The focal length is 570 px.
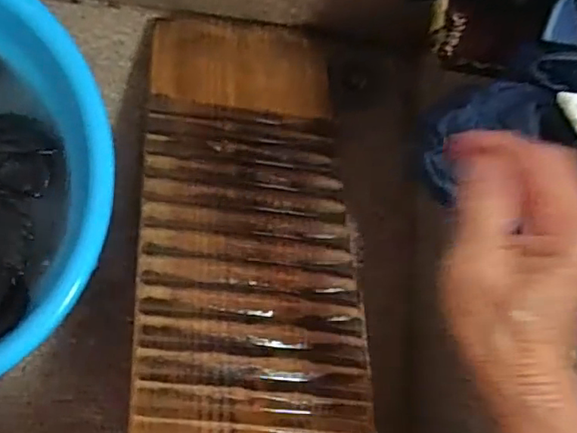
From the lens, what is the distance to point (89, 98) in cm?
41.8

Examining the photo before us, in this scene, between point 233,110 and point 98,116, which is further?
point 233,110

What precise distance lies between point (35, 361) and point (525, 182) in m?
0.41

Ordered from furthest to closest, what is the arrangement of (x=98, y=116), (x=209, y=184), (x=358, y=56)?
(x=358, y=56)
(x=209, y=184)
(x=98, y=116)

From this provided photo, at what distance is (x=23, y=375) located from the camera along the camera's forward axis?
47.9 cm

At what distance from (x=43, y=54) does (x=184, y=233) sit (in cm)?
17.8

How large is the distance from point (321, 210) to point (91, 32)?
11.15 inches

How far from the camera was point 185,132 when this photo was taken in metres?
0.49

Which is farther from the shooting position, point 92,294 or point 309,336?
point 92,294

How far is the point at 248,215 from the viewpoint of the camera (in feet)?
1.54

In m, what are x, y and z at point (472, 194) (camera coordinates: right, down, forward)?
(0.083, -0.009, 0.298)

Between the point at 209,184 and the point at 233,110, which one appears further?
the point at 233,110

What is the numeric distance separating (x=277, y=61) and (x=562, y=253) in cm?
35.7

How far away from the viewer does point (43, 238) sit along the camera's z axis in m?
0.44

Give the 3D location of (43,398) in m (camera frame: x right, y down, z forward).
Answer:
(-0.225, 0.168, 0.487)

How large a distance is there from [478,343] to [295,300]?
17.9 cm

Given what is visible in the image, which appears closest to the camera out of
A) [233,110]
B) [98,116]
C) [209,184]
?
[98,116]

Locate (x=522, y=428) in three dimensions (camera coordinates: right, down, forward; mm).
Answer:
(107, 102, 297)

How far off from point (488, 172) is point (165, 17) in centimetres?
37.6

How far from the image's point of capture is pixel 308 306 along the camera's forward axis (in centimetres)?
45.2

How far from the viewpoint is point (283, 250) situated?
0.47 meters

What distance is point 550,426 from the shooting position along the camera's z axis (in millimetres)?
290

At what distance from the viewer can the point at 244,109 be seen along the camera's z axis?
529 mm
